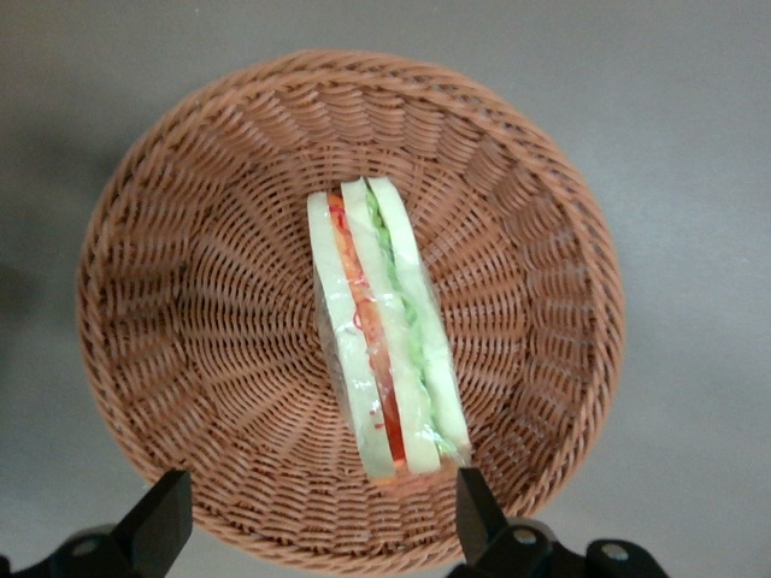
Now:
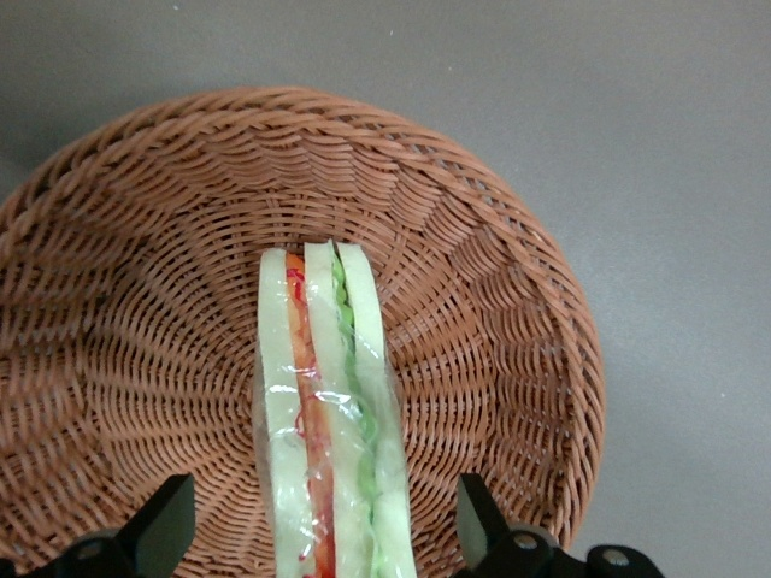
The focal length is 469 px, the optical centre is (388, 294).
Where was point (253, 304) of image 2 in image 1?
[304, 245]
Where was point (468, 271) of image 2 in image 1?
[482, 184]
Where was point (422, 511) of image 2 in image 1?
[479, 405]
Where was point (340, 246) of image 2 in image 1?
[370, 180]
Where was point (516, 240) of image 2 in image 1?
[514, 141]
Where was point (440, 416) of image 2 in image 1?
[480, 317]
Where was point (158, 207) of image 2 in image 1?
[214, 180]
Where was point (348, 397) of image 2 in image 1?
[393, 295]
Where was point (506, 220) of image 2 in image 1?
[503, 126]
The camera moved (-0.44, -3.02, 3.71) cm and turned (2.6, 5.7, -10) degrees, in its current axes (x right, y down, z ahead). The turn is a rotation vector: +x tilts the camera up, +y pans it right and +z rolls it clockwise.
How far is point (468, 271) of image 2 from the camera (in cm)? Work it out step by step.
Match in image 1: (482, 184)
Lens distortion: small
Without the rotation = (482, 184) rotated by (-2.6, -5.7, 10) degrees = (449, 221)
Shift in y = 221 - 271 = -50 px
Pixels from centre = 221 - 294 = -73 px
Depth = (focal length * move down - pixels from centre * move ahead) / shift = (469 * (-3.02) - (-73) * 3.71) / (-50) = (-1416.38 - (-270.83)) / (-50) = -1145.55 / (-50) = 22.9 cm
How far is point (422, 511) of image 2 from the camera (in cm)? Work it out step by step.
Match in image 1: (479, 405)
Lens distortion: small
Without the rotation = (479, 405) rotated by (-2.6, -5.7, 10) degrees = (410, 436)
Shift in y = 436 - 511 = -75 px
Pixels from centre = 436 - 294 = 142 px
Depth = (focal length * move down - pixels from centre * move ahead) / shift = (469 * (-3.02) - 142 * 3.71) / (-75) = (-1416.38 - 526.82) / (-75) = -1943.2 / (-75) = 25.9 cm
